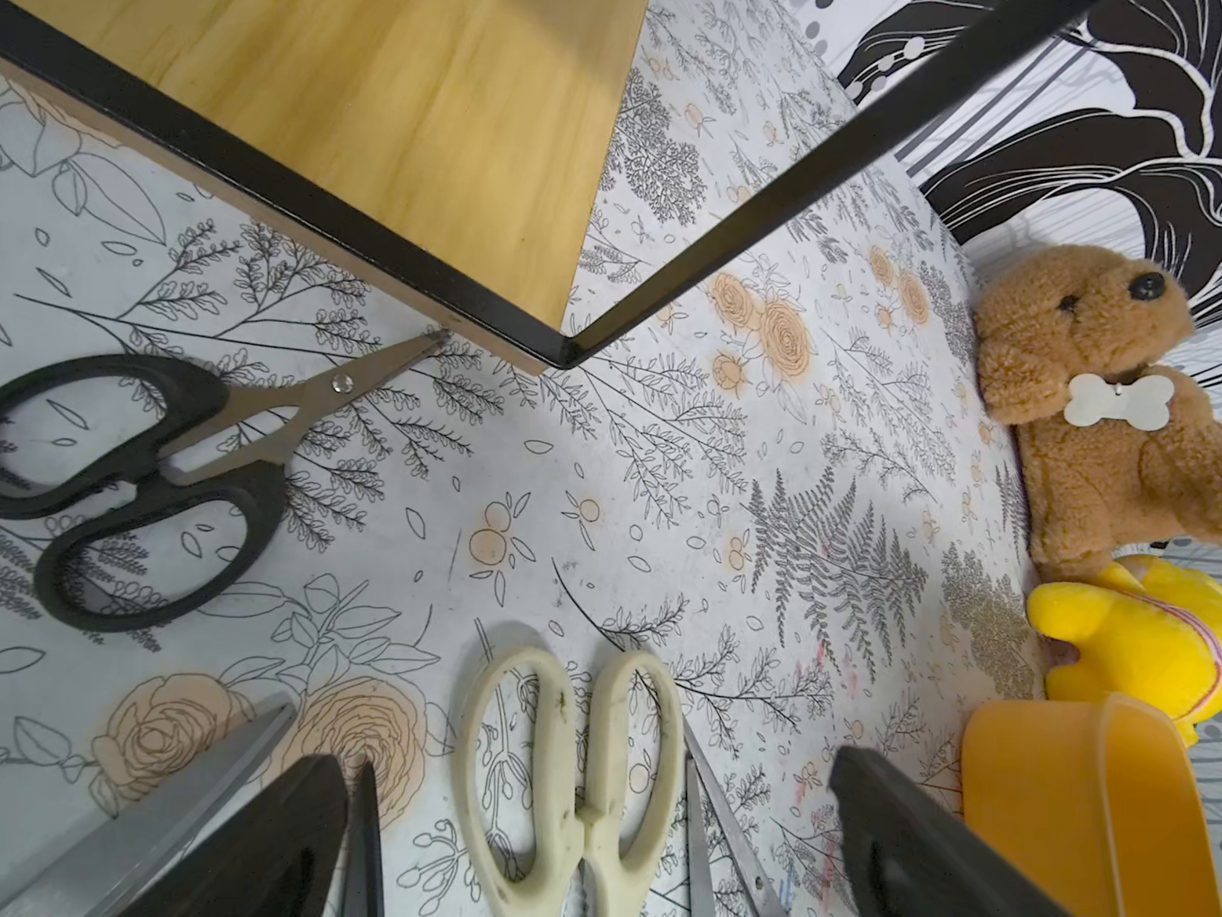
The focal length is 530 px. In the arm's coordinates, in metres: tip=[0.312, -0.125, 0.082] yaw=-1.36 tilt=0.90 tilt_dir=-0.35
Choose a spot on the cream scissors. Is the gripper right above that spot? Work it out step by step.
Cream scissors: pixel (577, 834)
Where the gripper would land: (436, 716)
Gap right in the image ≈ 0.041 m
Gap up in the image ≈ -0.032 m
Image right, in the arm's axes = (cos(yaw), sin(yaw)) = (cos(-1.36), sin(-1.36)) = (0.209, -0.978)
Image up, in the arm's axes = (-sin(yaw), cos(yaw)) = (0.978, 0.209)
Move = gap right × image right + gap up × image up = 0.041 × (0.209, -0.978) + (-0.032) × (0.978, 0.209) = (-0.023, -0.047) m
New position = tip + move = (0.312, -0.125) + (-0.023, -0.047) = (0.289, -0.172) m
Length of the move = √((-0.023)² + (-0.047)²) = 0.052 m
Lined up (within 0.02 m)? 0.052 ≥ 0.02, so no
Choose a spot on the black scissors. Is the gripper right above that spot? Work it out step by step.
Black scissors: pixel (242, 478)
Where the gripper would land: (436, 716)
Gap right in the image ≈ -0.056 m
Gap up in the image ≈ 0.058 m
Image right, in the arm's axes = (cos(yaw), sin(yaw)) = (cos(-1.36), sin(-1.36)) = (0.209, -0.978)
Image up, in the arm's axes = (-sin(yaw), cos(yaw)) = (0.978, 0.209)
Move = gap right × image right + gap up × image up = -0.056 × (0.209, -0.978) + 0.058 × (0.978, 0.209) = (0.045, 0.067) m
New position = tip + move = (0.312, -0.125) + (0.045, 0.067) = (0.357, -0.058) m
Length of the move = √(0.045² + 0.067²) = 0.081 m
Lined up (within 0.02 m)? 0.081 ≥ 0.02, so no
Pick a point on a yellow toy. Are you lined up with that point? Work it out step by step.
Yellow toy: pixel (1158, 632)
Where the gripper would land: (436, 716)
Gap right in the image ≈ 0.442 m
Gap up in the image ≈ 0.019 m
Image right, in the arm's axes = (cos(yaw), sin(yaw)) = (cos(-1.36), sin(-1.36)) = (0.209, -0.978)
Image up, in the arm's axes = (-sin(yaw), cos(yaw)) = (0.978, 0.209)
Move = gap right × image right + gap up × image up = 0.442 × (0.209, -0.978) + 0.019 × (0.978, 0.209) = (0.111, -0.428) m
New position = tip + move = (0.312, -0.125) + (0.111, -0.428) = (0.423, -0.553) m
Length of the move = √(0.111² + (-0.428)²) = 0.442 m
Lined up (within 0.02 m)? 0.442 ≥ 0.02, so no
